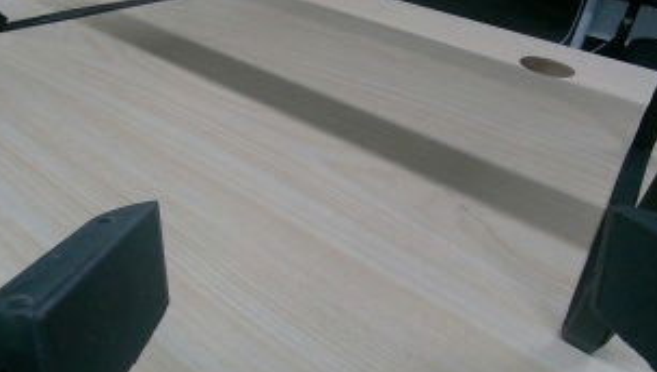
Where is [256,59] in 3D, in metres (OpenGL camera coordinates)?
(-0.045, 0.079, -0.295)

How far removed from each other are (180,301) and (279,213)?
5.1 centimetres

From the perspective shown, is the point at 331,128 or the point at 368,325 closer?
the point at 368,325

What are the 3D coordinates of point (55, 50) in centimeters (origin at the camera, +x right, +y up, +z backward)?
(-16.4, 8.1, -28.2)

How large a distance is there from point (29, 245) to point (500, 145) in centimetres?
20.3

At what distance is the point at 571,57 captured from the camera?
1.157 feet

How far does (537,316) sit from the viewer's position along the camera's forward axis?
145 millimetres

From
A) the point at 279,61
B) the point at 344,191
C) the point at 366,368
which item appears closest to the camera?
the point at 366,368

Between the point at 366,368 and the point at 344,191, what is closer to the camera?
the point at 366,368

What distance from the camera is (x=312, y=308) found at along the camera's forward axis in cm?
14.1

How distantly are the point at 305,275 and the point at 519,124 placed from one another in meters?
0.163

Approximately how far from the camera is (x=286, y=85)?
0.269 metres

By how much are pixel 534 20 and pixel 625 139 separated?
0.988m

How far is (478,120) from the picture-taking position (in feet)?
0.833

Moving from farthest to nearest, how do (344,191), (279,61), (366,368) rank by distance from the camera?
(279,61)
(344,191)
(366,368)

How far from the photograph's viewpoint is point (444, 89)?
0.925ft

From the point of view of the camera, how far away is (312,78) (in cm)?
28.0

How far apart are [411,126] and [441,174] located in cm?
4.3

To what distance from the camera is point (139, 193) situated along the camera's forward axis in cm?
18.0

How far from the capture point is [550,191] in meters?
0.203

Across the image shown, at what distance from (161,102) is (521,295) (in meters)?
0.189

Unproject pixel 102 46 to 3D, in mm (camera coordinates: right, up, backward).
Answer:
(-141, 87, -294)
